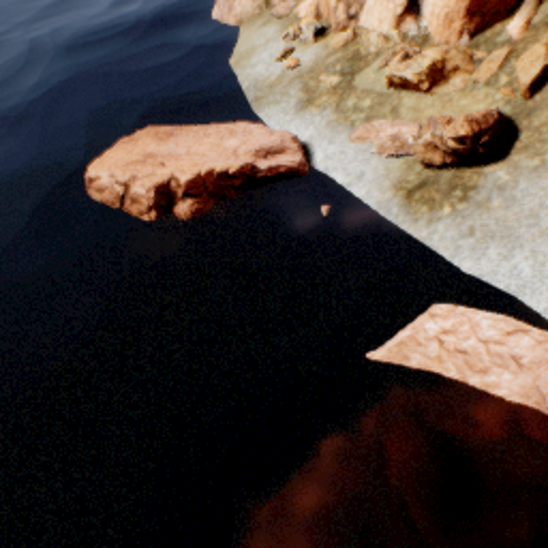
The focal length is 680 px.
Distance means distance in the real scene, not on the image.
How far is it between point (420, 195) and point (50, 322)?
761 cm

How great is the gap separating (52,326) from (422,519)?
7.59 metres

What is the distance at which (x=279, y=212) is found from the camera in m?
14.6

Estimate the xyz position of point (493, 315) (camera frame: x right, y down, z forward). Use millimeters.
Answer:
(3179, 624, 10412)

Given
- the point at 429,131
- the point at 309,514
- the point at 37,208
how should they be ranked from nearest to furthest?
1. the point at 309,514
2. the point at 429,131
3. the point at 37,208

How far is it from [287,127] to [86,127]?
20.1ft

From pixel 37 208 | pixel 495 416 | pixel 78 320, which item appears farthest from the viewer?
pixel 37 208

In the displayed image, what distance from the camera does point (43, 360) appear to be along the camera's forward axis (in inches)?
474

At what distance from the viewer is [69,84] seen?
22117 millimetres

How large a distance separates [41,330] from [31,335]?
8.4 inches

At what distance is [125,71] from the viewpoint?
72.8 ft

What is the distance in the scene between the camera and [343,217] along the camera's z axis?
14.1m

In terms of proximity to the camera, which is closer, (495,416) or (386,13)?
(495,416)

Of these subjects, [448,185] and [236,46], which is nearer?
[448,185]

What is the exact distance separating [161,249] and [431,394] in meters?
6.50

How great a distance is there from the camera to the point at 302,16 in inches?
846

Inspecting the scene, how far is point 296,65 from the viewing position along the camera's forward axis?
62.2 feet

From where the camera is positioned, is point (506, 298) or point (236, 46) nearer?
point (506, 298)

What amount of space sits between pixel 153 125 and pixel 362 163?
667cm

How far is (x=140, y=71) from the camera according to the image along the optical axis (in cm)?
2200

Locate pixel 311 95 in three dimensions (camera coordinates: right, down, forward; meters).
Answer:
(0.88, -4.54, 17.69)

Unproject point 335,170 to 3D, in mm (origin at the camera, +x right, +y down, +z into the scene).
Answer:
(1288, -2285, 15392)

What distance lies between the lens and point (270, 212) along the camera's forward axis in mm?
14604
